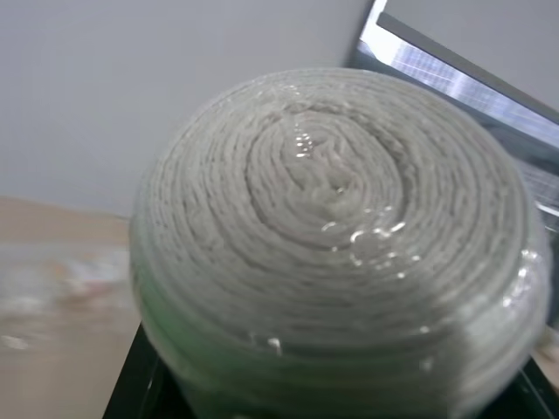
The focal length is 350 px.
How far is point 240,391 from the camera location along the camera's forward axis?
0.199 ft

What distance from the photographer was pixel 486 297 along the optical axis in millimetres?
62

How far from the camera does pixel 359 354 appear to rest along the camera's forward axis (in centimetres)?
5.7

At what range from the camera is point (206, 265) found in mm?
67

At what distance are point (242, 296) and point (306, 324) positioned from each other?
13mm

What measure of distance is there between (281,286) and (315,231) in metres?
0.01

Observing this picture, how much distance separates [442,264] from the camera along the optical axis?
63 mm

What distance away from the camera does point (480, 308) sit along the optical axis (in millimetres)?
61

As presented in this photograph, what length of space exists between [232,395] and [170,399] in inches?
0.52

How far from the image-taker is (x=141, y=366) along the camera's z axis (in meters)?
0.07

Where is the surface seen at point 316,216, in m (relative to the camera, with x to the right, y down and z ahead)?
(0.007, 0.001, 0.069)

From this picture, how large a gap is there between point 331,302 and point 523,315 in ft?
0.13

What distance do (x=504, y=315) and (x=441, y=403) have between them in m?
0.02

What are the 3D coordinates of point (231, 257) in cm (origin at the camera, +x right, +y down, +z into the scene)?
(-0.9, 0.9, 6.7)

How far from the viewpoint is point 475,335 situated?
0.06m

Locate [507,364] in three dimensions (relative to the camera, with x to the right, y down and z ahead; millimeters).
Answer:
(42, 29, 63)

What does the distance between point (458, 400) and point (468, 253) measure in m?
0.03

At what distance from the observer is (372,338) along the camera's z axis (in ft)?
0.19
